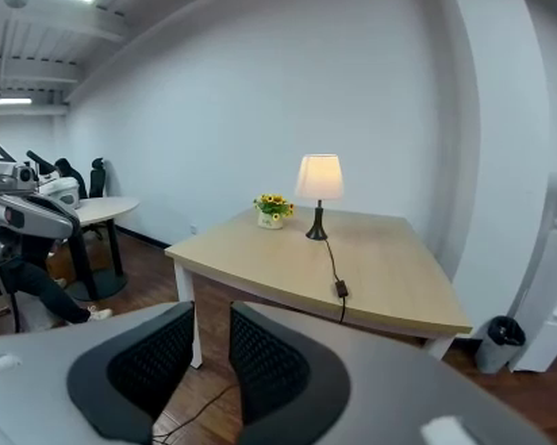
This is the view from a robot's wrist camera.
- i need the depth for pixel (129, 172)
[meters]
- About 1.93 metres
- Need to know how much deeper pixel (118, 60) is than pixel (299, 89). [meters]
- About 0.30 metres
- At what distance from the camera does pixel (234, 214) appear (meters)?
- About 1.64 metres
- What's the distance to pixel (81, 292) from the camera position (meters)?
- About 1.10 metres
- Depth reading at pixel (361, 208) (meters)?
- About 1.34 metres
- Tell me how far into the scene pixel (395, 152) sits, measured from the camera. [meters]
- About 1.18 metres
